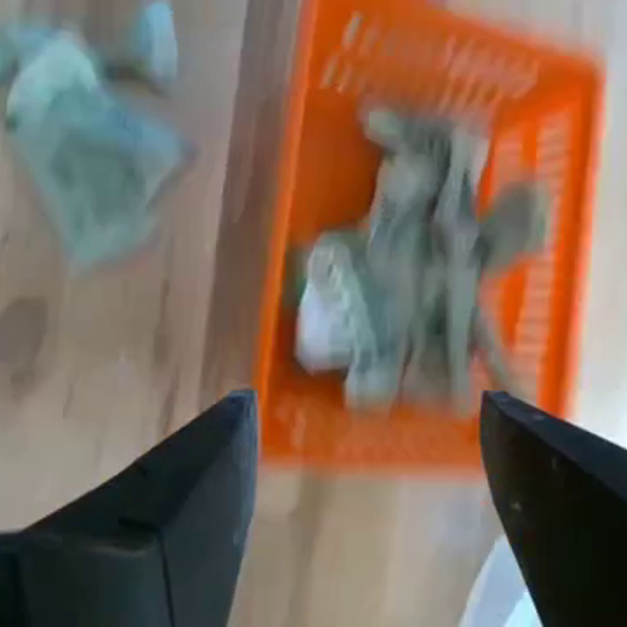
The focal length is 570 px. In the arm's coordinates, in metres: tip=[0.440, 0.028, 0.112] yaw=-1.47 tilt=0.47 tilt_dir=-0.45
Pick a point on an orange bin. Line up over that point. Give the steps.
Orange bin: pixel (389, 51)
Where the gripper would land: (267, 374)
Gap right in the image ≈ 0.039 m
Gap up in the image ≈ 0.120 m
Image right, in the arm's axes = (cos(yaw), sin(yaw)) = (cos(-1.47), sin(-1.47)) = (0.101, -0.995)
Image up, in the arm's axes = (-sin(yaw), cos(yaw)) = (0.995, 0.101)
Move = gap right * image right + gap up * image up = 0.039 * (0.101, -0.995) + 0.120 * (0.995, 0.101) = (0.123, -0.027) m
New position = tip + move = (0.440, 0.028) + (0.123, -0.027) = (0.563, 0.001) m
Distance to move = sqrt(0.123^2 + (-0.027)^2) = 0.126 m
Lined up before the move (within 0.02 m)? 0.126 >= 0.02, so no
